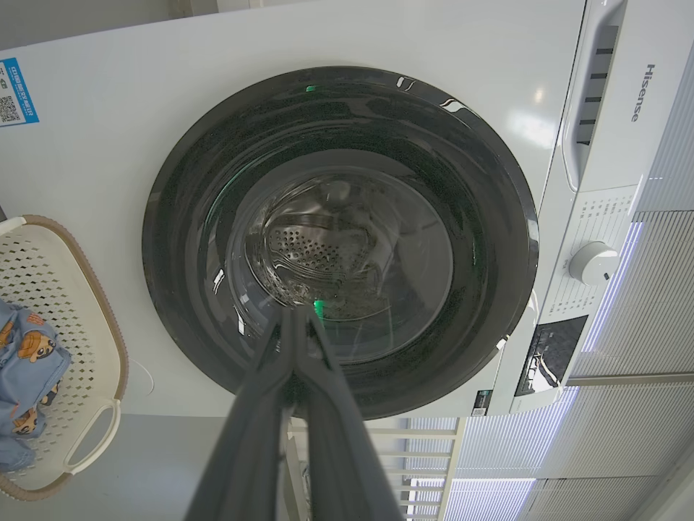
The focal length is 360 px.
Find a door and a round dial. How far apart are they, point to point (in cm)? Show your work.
Door: pixel (189, 218), depth ≈ 38.2 cm
Round dial: pixel (593, 262), depth ≈ 40.7 cm
Difference in the image plane ≈ 46.4 cm
Depth difference = 40.7 - 38.2 = 2.5 cm
Total distance = √(difference in the image plane² + depth difference²) = √(46.4² + 2.5²) = 46.5 cm
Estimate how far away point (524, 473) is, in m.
1.876
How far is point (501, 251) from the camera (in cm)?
39.0
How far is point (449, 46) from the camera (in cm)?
30.1
